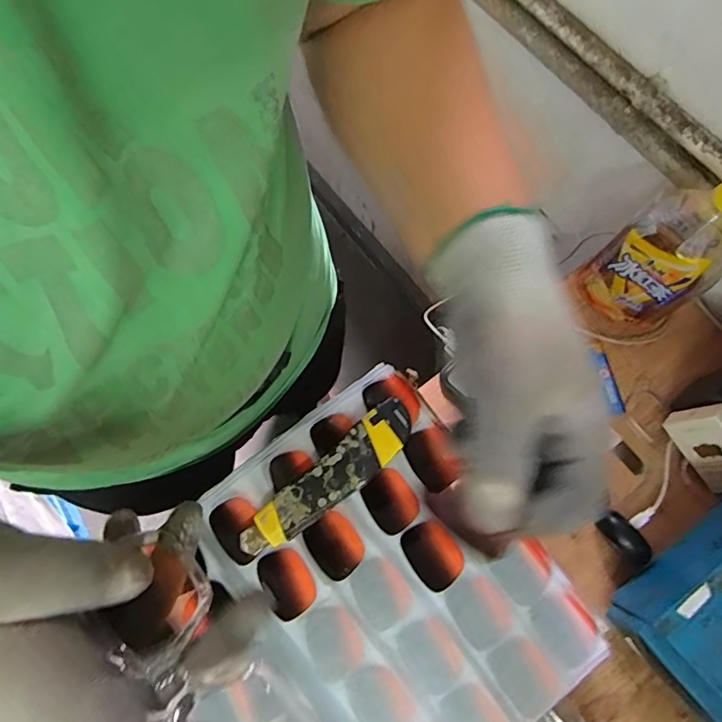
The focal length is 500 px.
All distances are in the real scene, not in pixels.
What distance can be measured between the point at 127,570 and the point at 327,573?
0.651 feet

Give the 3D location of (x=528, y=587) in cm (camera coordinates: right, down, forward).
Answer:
(12.5, 16.9, 37.5)

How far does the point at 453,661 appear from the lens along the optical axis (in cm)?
36.1

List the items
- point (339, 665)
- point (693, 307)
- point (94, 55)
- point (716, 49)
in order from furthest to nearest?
point (693, 307) > point (716, 49) > point (339, 665) > point (94, 55)

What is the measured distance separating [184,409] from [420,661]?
0.809 ft

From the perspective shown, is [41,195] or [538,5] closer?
[41,195]

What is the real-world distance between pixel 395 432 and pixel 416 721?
0.660 feet

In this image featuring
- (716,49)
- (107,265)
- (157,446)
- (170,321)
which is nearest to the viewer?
(107,265)

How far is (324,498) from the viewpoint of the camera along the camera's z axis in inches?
14.92

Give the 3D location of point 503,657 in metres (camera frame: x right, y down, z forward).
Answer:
(0.103, 0.214, 0.363)

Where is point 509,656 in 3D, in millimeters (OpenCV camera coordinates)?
(108, 214, 363)

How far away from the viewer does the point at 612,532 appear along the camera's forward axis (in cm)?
47.9

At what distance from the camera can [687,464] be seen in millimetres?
525

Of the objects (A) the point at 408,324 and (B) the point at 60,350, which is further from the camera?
(A) the point at 408,324

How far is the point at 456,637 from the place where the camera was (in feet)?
1.20

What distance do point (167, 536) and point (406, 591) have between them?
8.01 inches

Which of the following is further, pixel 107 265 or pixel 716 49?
pixel 716 49

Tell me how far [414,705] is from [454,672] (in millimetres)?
36

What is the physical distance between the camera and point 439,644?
364 mm

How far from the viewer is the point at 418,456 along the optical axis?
40.3 centimetres

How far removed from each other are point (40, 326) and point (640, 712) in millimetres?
583

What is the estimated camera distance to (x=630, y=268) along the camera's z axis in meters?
0.49

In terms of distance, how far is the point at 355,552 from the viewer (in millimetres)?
383
